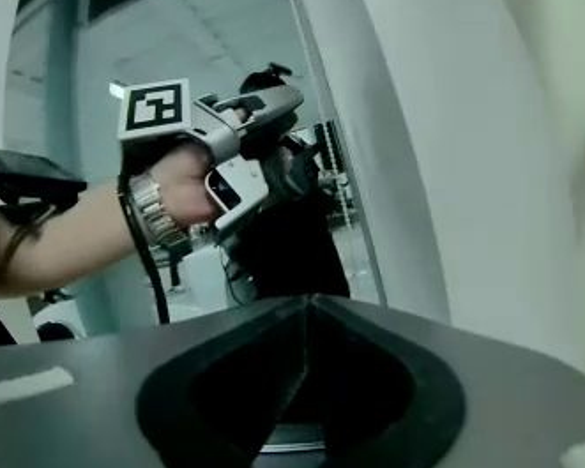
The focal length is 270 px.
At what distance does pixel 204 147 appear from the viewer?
23.5cm

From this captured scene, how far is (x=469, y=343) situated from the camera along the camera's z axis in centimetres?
7.0

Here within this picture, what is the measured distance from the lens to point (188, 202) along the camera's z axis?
0.818 feet

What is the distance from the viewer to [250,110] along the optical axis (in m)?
0.249

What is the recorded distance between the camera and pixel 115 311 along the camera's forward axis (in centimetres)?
95.3

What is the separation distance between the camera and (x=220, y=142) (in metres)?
0.236

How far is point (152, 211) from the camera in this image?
9.58 inches
